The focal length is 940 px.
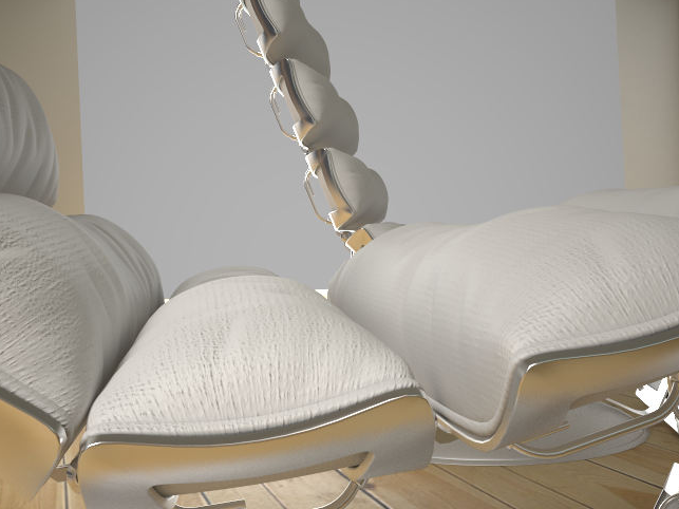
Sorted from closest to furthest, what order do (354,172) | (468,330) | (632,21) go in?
1. (468,330)
2. (354,172)
3. (632,21)

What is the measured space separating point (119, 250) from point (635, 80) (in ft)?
26.9

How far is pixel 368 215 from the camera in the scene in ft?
5.62

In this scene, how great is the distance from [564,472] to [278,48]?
82 centimetres

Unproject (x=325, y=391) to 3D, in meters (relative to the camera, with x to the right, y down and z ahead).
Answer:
(0.00, 0.05, 0.33)

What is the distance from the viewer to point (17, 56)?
6640 millimetres

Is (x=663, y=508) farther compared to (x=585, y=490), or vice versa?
(x=585, y=490)

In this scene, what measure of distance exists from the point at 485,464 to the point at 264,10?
812mm

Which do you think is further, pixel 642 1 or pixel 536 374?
pixel 642 1

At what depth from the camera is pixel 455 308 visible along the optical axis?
16.8 inches

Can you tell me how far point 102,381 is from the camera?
380mm

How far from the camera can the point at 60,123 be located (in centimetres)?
673

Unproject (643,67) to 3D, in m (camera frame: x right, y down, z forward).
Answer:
(2.66, -1.64, 8.22)

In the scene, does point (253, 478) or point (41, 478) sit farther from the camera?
point (253, 478)

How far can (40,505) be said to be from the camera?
137 cm

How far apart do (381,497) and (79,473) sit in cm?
107

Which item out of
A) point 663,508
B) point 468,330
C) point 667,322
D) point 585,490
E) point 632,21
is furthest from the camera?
point 632,21

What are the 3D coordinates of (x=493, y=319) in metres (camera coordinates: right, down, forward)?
(0.06, 0.03, 0.37)

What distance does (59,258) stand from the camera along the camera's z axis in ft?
1.23

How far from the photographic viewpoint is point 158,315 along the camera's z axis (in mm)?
424

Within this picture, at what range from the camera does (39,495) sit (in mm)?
1423

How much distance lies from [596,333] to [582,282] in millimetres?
21

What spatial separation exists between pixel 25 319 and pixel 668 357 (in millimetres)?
230
